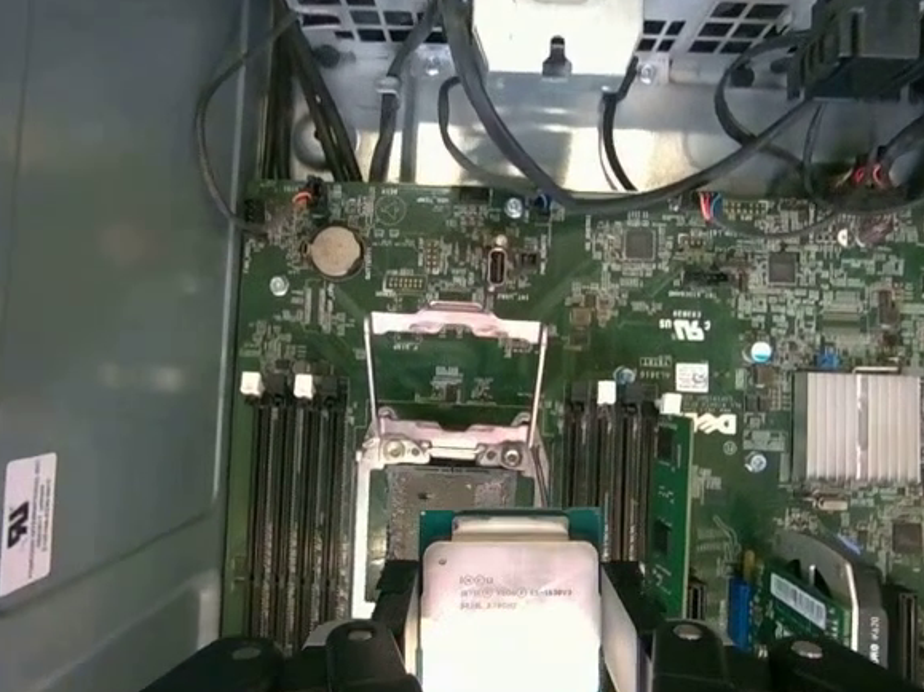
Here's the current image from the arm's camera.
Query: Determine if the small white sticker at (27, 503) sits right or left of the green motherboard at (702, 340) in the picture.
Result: Left
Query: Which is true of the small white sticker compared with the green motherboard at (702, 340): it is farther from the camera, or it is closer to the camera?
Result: Closer
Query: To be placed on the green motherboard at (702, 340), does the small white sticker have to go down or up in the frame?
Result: Up
